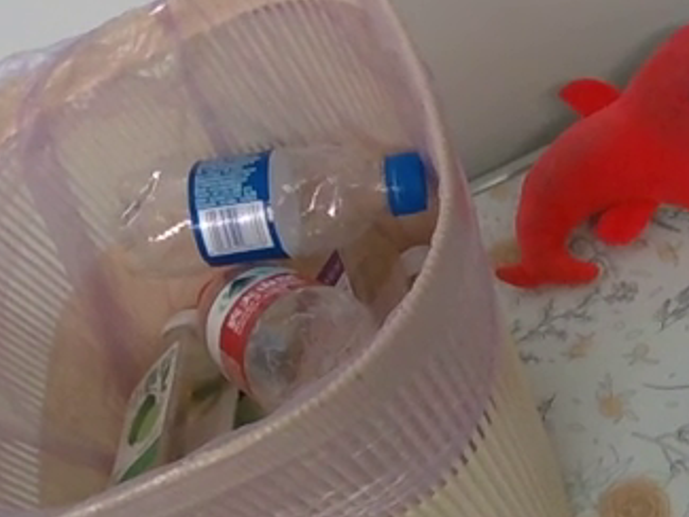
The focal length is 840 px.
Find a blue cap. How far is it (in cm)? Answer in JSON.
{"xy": [403, 172], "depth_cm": 40.8}
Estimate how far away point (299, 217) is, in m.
0.41
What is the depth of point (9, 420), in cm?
38.4
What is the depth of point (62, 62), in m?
0.39
